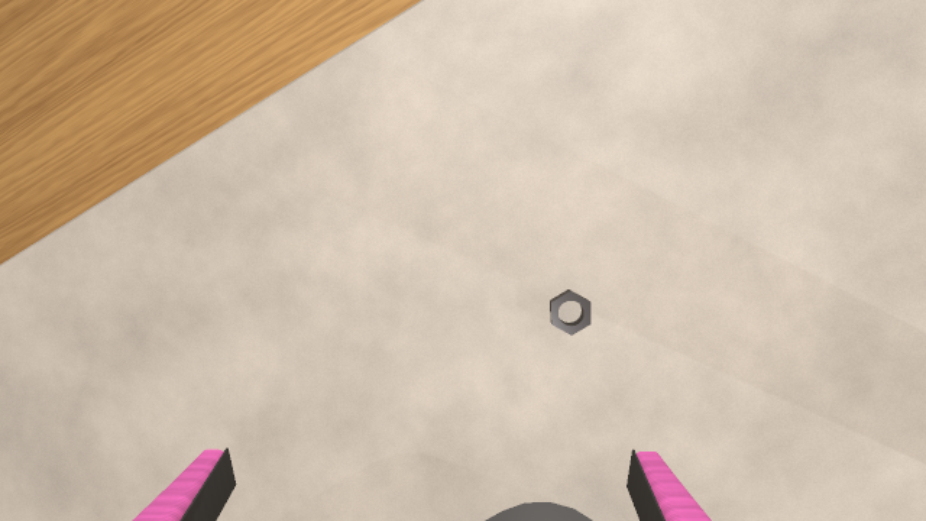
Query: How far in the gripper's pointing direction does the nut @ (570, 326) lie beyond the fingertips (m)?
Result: Estimated 0.111 meters.
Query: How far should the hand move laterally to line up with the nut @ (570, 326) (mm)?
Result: 62 millimeters right.
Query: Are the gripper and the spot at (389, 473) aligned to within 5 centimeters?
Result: No
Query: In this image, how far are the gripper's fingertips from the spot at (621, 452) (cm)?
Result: Distance is 15.6 centimeters.
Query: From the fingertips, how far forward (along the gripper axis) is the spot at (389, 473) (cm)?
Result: Around 10.2 centimeters forward.
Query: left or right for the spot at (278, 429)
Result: It's left for the spot at (278, 429).
